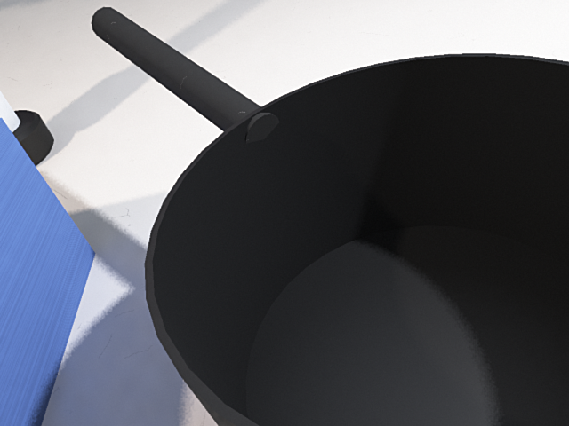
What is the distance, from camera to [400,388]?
0.784 ft

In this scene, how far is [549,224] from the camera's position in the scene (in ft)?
0.866

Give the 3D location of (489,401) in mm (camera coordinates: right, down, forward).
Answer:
(92, 85, 225)

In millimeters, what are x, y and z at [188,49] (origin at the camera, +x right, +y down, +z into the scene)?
(-124, -213, 648)

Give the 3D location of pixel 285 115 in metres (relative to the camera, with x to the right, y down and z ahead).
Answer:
(0.001, -0.049, 0.252)

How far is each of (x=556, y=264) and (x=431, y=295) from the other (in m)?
0.069

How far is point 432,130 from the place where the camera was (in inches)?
10.56

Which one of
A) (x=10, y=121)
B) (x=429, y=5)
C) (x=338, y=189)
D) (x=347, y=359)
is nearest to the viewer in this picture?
(x=347, y=359)

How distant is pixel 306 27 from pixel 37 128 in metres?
0.329

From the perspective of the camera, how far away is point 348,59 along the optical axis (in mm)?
521

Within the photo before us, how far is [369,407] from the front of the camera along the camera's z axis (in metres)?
0.235

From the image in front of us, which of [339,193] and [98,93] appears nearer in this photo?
[339,193]

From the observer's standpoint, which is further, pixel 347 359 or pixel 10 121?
pixel 10 121

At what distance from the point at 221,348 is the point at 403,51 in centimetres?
38.6

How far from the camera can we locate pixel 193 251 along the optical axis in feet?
0.720

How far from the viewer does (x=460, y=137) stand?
0.265 m

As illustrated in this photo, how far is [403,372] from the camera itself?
24.5 cm

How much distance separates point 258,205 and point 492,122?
0.414ft

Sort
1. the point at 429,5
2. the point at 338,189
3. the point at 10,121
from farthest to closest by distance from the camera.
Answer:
the point at 429,5, the point at 10,121, the point at 338,189

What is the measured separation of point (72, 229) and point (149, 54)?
139 mm

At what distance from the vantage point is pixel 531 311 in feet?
0.830

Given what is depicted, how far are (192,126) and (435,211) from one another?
0.274 meters
